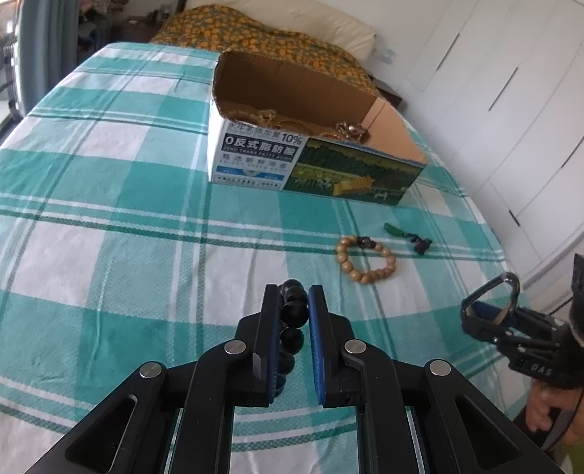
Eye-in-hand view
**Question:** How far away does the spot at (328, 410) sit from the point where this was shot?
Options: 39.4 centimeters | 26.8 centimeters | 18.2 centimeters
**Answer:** 18.2 centimeters

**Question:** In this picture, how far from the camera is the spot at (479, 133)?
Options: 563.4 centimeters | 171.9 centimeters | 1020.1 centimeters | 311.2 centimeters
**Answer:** 171.9 centimeters

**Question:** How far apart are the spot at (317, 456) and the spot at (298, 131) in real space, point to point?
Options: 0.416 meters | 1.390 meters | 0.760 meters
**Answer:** 0.416 meters

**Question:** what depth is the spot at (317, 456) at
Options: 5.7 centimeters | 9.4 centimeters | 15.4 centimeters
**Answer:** 15.4 centimeters

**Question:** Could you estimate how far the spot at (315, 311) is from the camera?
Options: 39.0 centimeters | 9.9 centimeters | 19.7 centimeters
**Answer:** 9.9 centimeters

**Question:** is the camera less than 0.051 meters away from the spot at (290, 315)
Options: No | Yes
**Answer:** No

